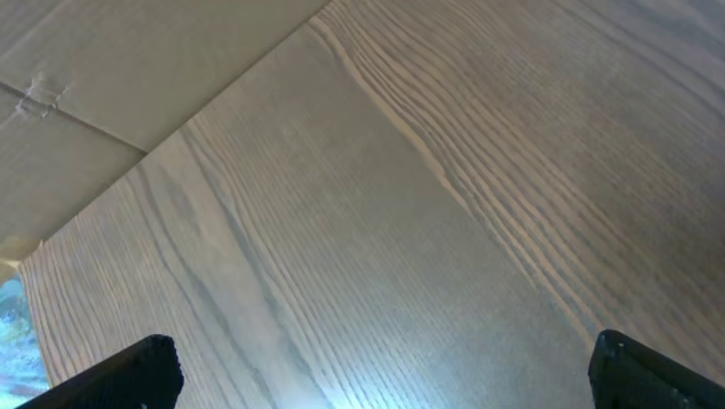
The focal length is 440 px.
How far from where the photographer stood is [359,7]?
0.475 metres

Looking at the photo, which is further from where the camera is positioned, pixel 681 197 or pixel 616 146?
pixel 616 146

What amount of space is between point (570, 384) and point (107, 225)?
0.533 metres

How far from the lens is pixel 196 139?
49.6 cm

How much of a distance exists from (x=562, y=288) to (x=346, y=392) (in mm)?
193

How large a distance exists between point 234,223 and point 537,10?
36.3cm

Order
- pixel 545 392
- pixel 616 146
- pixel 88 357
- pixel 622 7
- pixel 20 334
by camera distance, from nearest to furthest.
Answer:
pixel 545 392 < pixel 616 146 < pixel 622 7 < pixel 88 357 < pixel 20 334

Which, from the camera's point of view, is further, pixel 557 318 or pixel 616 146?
pixel 616 146

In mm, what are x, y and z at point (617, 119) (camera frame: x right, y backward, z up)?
(211, -351, 70)

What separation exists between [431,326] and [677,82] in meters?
0.284

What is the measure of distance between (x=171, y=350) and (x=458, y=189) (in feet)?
1.028

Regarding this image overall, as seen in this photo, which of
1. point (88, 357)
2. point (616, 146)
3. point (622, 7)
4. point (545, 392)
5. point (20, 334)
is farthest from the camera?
point (20, 334)

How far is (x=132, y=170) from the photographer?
0.515 m

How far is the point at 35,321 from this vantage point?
1.626ft

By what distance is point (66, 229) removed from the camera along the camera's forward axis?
0.522 metres

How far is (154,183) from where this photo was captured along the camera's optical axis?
19.60 inches

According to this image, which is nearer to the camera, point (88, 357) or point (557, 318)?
point (557, 318)

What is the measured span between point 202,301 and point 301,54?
28.2 cm

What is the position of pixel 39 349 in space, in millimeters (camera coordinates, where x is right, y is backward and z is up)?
(-355, -482, -159)

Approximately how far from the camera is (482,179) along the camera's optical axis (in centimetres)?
37.4

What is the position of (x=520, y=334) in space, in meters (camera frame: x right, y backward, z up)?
(0.121, -0.329, -0.100)

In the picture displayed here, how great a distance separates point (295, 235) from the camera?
41.8 centimetres

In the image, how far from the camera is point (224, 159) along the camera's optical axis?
474mm
